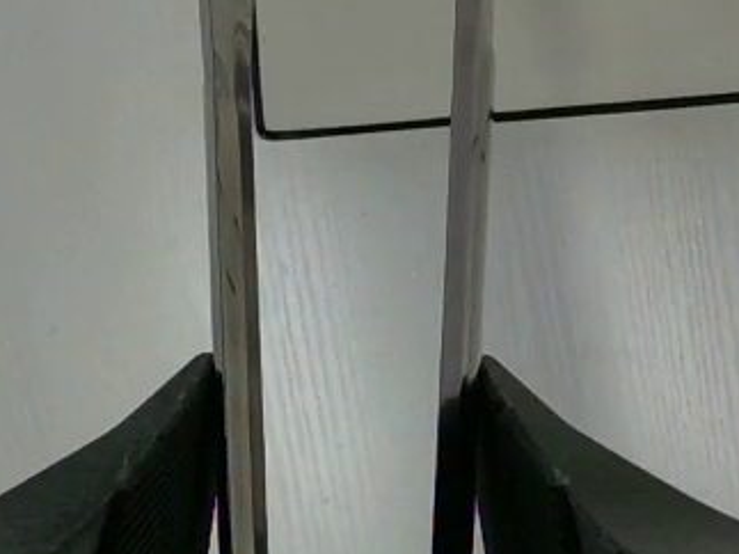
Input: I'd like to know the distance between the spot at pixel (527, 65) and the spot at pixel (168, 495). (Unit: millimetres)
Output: 197 millimetres.
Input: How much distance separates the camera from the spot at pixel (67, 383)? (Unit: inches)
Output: 12.9 inches.
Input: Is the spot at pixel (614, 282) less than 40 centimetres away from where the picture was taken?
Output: Yes.
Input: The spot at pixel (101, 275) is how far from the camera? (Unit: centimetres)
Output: 31.5 centimetres.
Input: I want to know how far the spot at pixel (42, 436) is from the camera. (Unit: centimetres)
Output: 33.5 centimetres.
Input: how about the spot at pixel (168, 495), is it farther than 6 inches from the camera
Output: No.
